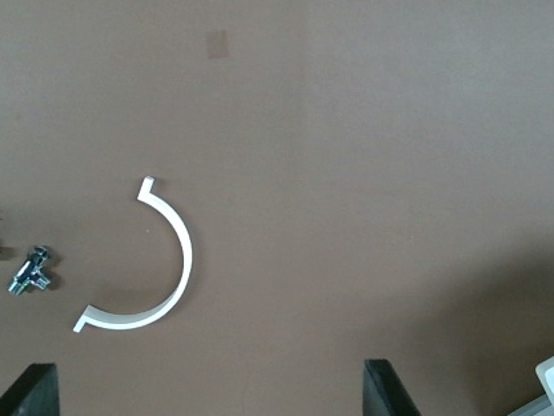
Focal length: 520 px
> From the camera, how far is the small silver fitting at 29,271? Roughly is fine.
approximately 568 mm
> Please estimate how far the small silver fitting at 29,271 lies from point 236,79. Roughly is fine.
approximately 316 mm
> Does point 236,79 fall at a range of less than 300 mm from the camera?
no
> how far apart point 228,315 and point 187,146
Roughly is fine.
approximately 203 mm
> In this picture, how far from the camera is point 85,171? Roughly is fine.
approximately 569 mm
> What's the z-distance of point 187,146 from the camera? Roughly is fine.
approximately 574 mm
> What is the depth value of point 508,119? Roughly is fine.
approximately 601 mm
